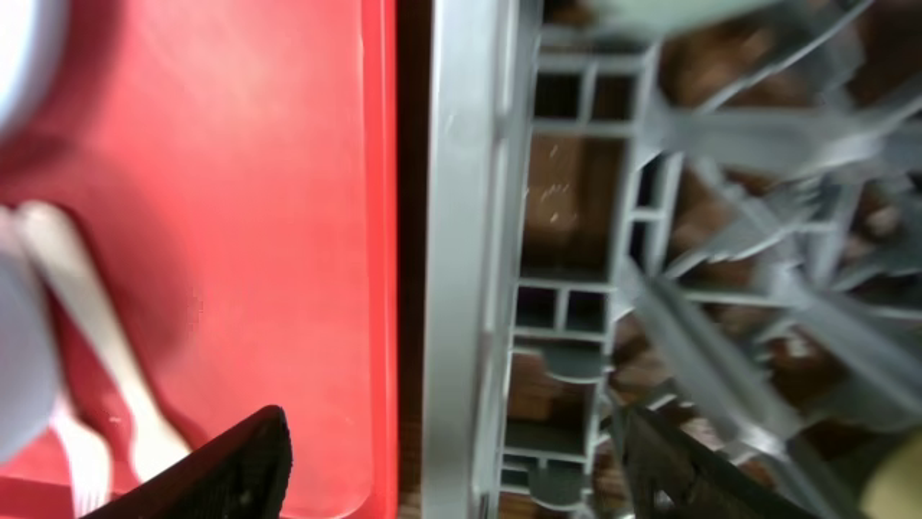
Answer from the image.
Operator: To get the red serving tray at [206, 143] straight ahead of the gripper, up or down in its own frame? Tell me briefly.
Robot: The gripper should go up.
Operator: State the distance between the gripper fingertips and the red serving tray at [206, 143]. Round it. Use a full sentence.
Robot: The straight-line distance between the gripper tips and the red serving tray at [206, 143] is 15cm.
